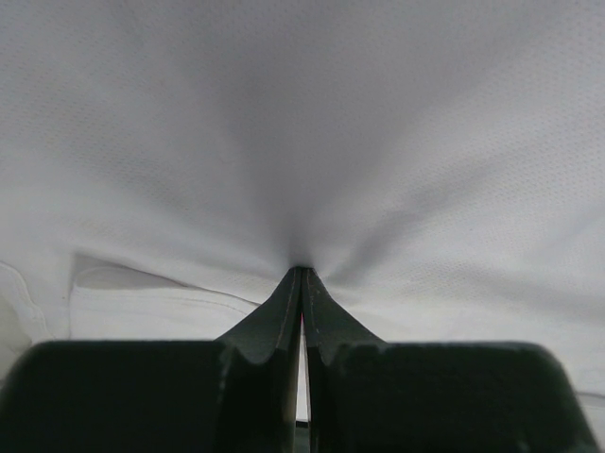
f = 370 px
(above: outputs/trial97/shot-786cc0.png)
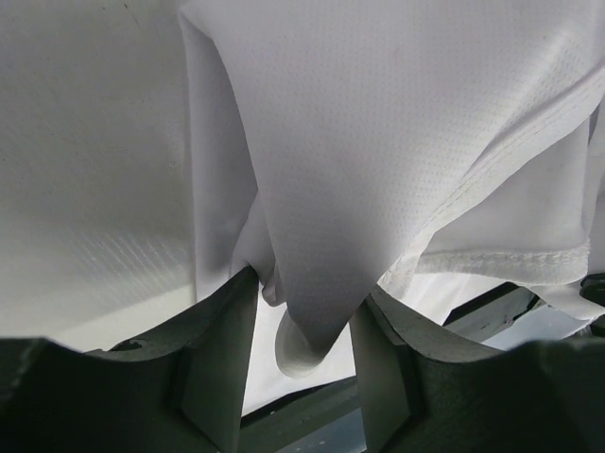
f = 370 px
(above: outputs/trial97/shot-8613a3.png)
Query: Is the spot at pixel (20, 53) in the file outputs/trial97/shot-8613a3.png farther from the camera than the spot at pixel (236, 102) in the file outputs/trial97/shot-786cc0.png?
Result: No.
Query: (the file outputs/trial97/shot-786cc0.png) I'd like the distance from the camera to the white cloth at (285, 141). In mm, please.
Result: 103 millimetres.
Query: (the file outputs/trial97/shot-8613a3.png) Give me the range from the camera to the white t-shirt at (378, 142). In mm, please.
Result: 86 millimetres.
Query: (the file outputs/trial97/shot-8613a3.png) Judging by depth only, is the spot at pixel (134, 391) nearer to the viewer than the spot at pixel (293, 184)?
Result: Yes.
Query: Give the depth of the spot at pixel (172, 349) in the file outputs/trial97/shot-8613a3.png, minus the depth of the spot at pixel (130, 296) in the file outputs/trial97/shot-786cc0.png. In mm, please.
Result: -103 millimetres.
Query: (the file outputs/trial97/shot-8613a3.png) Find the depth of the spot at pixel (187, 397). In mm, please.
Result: 65 millimetres.
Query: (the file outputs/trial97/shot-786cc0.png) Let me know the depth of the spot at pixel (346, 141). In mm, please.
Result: 101 millimetres.
